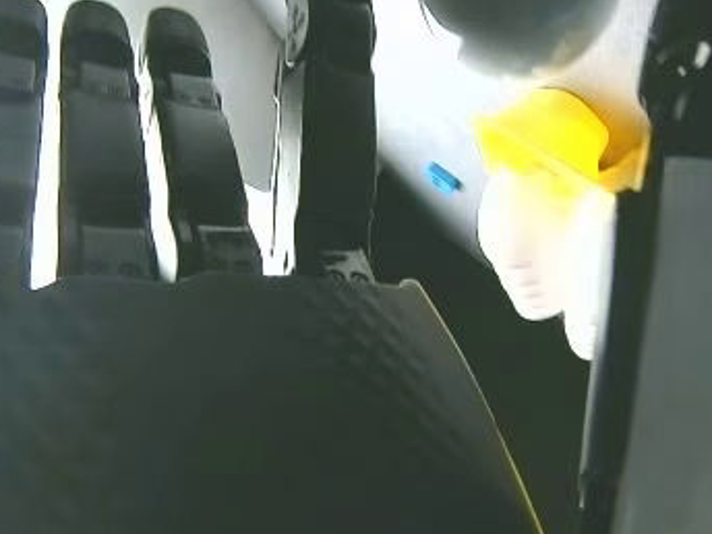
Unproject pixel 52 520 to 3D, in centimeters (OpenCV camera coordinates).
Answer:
(-2.8, 2.3, 6.0)

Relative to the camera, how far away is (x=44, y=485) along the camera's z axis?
6.1cm

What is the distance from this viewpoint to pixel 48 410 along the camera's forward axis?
2.54 inches

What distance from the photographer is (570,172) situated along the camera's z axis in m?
0.23

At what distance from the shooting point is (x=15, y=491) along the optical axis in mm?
60

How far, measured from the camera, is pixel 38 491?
0.06 metres

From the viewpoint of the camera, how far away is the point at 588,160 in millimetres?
231

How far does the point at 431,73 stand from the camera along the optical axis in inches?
12.85

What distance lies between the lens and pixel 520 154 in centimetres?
26.2

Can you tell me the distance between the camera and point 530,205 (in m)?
0.28
